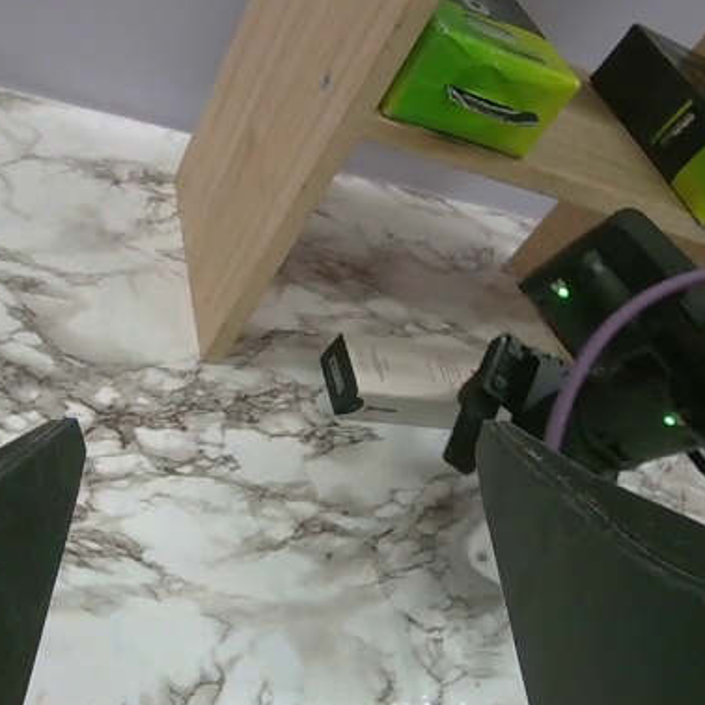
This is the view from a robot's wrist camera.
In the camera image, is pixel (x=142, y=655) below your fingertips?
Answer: Yes.
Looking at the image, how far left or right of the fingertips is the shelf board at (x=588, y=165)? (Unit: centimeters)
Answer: It's 19 cm right.
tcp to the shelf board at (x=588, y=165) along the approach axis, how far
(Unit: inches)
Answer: Estimated 12 in.
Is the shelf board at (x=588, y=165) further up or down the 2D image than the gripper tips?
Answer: The shelf board at (x=588, y=165) is further up in the 2D image.
